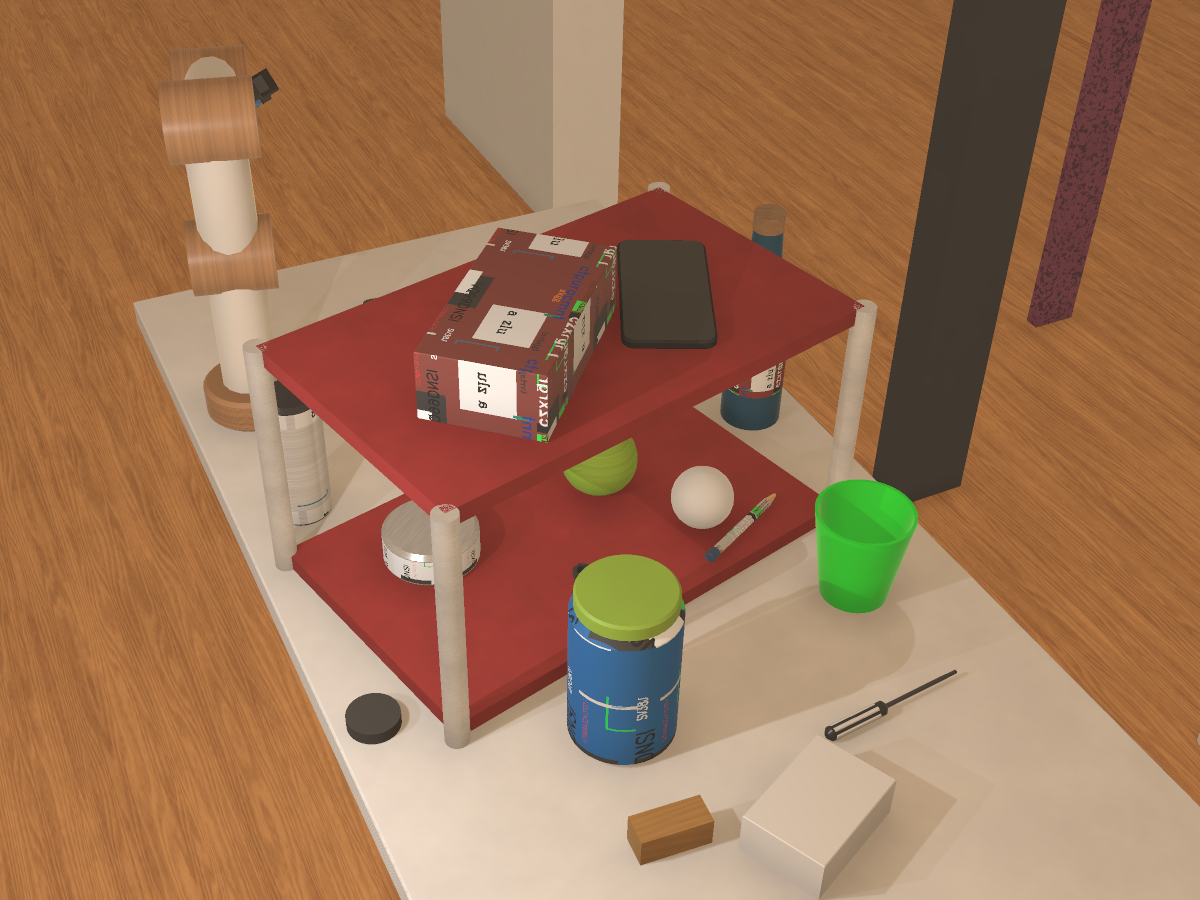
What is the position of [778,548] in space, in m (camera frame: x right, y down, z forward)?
(0.162, 0.089, 1.366)

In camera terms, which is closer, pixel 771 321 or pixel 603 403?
pixel 603 403

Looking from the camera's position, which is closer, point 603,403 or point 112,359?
point 603,403

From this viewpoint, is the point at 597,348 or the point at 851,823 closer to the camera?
the point at 851,823

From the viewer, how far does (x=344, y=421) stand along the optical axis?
112.0 centimetres

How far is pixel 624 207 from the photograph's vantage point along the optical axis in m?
1.382

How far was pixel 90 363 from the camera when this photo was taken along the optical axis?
121.92 inches

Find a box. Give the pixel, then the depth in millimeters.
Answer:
(516, 334), 1108 millimeters

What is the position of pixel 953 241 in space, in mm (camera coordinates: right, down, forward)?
(573, -338, 2441)

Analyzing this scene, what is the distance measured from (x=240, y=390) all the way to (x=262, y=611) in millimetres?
1136

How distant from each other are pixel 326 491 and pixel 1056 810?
68.1cm

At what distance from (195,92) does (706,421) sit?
22.37 inches

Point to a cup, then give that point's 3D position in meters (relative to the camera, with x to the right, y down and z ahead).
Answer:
(863, 520), at (0.232, 0.062, 1.324)

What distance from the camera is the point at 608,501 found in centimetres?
139.2

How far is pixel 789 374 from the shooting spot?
10.226 feet

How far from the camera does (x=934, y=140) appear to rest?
2.398 m

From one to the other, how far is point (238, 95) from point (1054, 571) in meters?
1.848

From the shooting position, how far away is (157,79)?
4164 millimetres

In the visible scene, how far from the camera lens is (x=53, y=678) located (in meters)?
2.413
